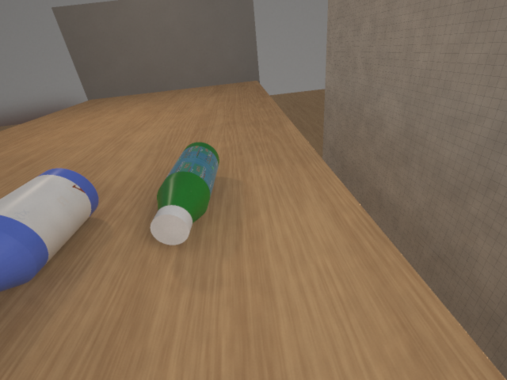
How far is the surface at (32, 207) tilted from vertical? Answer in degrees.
49 deg
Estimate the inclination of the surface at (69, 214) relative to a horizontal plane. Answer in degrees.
86 deg
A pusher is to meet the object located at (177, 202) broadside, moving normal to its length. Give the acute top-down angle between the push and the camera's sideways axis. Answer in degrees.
2 deg
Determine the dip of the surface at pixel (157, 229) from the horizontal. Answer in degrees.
90 deg
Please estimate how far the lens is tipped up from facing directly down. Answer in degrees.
61 deg
